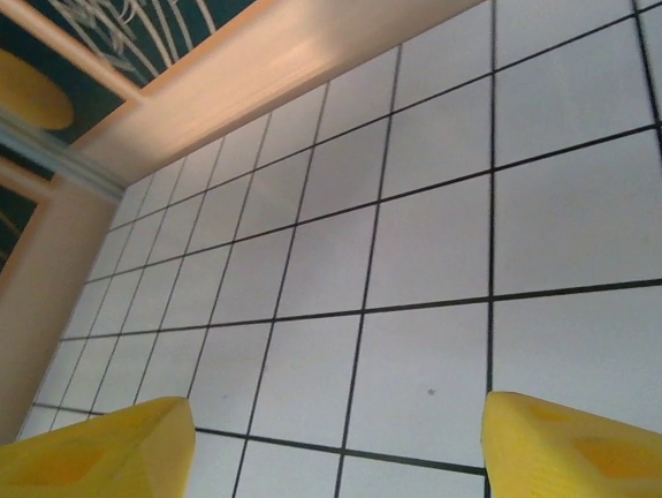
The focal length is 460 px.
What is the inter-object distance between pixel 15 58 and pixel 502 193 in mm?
693

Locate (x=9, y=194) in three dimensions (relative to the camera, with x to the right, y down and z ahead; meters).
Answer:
(-0.545, -0.093, 0.758)

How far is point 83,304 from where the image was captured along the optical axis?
0.731 meters

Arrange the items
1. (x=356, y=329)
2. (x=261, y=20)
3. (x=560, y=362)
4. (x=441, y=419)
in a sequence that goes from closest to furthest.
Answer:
1. (x=560, y=362)
2. (x=441, y=419)
3. (x=356, y=329)
4. (x=261, y=20)

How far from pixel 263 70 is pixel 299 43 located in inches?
2.74

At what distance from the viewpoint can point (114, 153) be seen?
808mm

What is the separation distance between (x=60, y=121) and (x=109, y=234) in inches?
7.99

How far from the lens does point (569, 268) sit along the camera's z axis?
265 mm

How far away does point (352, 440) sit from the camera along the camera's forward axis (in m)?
0.304

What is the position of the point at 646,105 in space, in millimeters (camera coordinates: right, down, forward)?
(194, -88, 279)

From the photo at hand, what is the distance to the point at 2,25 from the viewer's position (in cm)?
58.8

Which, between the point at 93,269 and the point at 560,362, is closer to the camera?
the point at 560,362

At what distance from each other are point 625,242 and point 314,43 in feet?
1.338

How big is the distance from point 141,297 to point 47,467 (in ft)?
1.904

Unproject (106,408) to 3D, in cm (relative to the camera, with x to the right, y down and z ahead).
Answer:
(-26.7, 19.0, 53.3)

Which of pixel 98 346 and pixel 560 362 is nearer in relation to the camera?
pixel 560 362

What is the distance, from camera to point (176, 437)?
0.279 ft

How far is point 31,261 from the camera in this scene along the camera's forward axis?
0.762 meters

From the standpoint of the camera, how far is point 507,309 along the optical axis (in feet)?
0.910

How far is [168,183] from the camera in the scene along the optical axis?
729mm

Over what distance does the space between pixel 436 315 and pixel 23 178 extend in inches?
30.87

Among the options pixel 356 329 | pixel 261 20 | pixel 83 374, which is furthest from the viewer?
pixel 83 374

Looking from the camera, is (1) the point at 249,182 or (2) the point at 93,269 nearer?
(1) the point at 249,182
